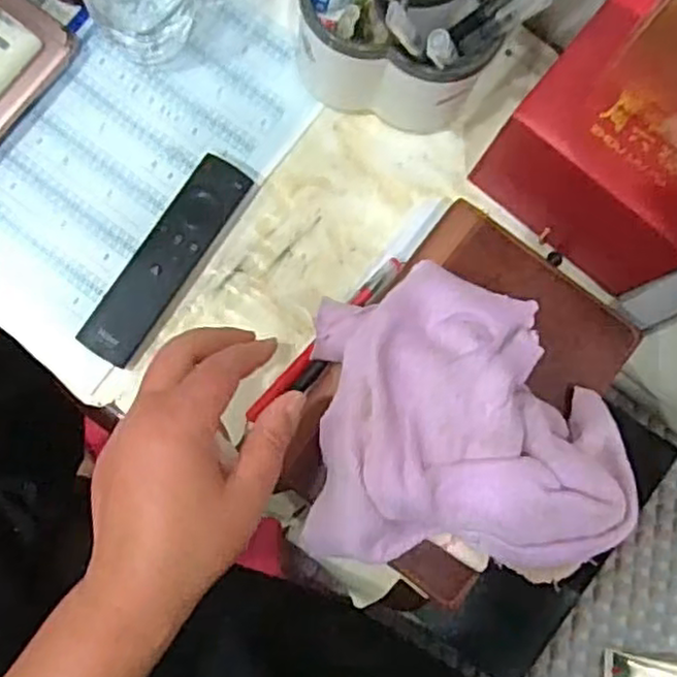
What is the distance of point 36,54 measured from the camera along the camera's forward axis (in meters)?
0.465

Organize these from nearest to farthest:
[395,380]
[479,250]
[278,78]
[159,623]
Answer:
[159,623]
[395,380]
[479,250]
[278,78]

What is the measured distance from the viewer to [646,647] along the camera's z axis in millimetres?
564

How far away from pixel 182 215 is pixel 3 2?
18.3 cm

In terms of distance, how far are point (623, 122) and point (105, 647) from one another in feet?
1.236

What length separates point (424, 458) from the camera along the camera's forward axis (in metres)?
0.375

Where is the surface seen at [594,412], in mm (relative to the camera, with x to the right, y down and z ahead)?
(153, 44, 429)

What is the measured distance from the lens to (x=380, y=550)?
39.4 cm

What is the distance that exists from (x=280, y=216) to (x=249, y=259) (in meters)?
0.037

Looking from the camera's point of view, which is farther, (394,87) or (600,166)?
(394,87)

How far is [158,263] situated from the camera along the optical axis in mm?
465

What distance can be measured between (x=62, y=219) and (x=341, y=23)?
8.79 inches

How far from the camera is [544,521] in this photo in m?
0.382

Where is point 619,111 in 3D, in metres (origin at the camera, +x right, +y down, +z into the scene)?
(0.158, -0.128, 0.407)

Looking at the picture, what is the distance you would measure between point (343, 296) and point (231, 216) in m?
0.093

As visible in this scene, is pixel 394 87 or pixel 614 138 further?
pixel 394 87

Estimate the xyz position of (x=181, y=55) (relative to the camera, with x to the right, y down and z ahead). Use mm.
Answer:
(-111, -199, 498)

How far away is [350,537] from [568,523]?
0.385 ft

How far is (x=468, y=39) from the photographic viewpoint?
1.444 feet

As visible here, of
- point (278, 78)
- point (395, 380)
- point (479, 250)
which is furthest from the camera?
point (278, 78)

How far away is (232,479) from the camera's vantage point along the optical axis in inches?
13.01

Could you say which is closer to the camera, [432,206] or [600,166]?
[600,166]

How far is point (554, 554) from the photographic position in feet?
1.296
